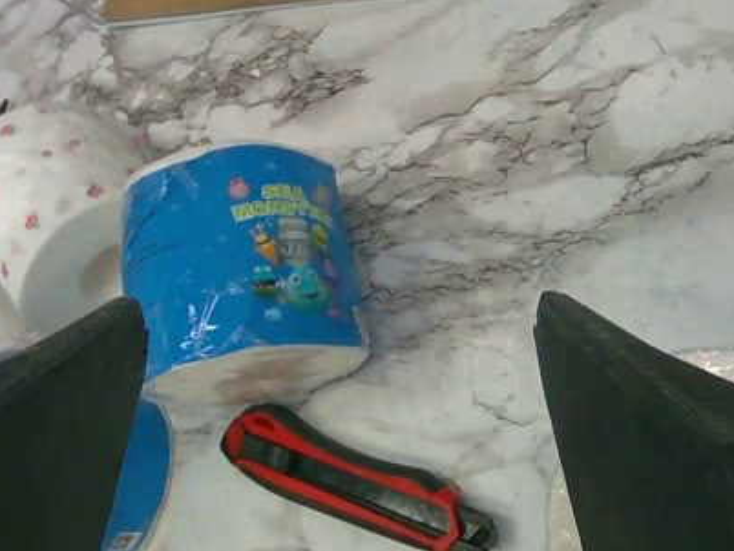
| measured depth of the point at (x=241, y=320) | 29.9 centimetres. |
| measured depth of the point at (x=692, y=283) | 30.3 centimetres. |
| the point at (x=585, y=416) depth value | 11.7 centimetres. |
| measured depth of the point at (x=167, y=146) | 49.5 centimetres. |
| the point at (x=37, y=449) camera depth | 10.3 centimetres. |
